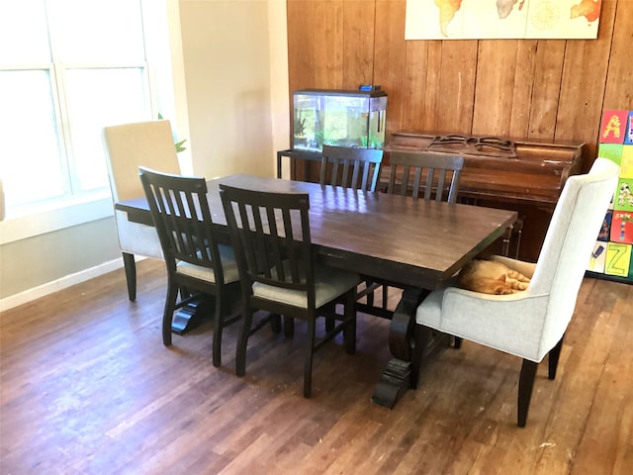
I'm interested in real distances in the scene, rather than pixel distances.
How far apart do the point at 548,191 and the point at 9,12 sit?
335cm

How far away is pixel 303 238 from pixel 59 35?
2409 millimetres

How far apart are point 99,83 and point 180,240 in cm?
183

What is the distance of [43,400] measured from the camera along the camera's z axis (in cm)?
246

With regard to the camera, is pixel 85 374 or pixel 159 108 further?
pixel 159 108

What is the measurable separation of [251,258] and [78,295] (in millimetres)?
1695

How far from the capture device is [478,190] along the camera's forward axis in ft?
11.8

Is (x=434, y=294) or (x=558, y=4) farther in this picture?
(x=558, y=4)

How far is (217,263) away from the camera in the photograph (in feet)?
8.43

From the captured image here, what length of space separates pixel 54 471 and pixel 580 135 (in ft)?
11.6

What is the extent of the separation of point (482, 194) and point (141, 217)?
2.09m

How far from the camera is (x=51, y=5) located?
3.46 m

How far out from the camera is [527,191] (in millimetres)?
3426

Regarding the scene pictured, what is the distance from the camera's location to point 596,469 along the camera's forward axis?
6.61ft

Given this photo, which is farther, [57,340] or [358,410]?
[57,340]

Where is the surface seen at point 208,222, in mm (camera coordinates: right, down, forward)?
(-481, -68, 2482)

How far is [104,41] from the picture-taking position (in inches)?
151

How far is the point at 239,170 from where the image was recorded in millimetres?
4781

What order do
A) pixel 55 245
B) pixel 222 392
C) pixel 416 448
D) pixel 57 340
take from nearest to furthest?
1. pixel 416 448
2. pixel 222 392
3. pixel 57 340
4. pixel 55 245

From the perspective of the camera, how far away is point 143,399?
2445 mm

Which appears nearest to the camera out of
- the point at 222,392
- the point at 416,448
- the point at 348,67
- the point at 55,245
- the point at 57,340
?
the point at 416,448

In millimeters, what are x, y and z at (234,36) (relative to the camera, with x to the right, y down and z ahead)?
(-651, -1606, 4461)

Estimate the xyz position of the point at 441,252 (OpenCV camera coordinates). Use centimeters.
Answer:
(48, 6, 217)
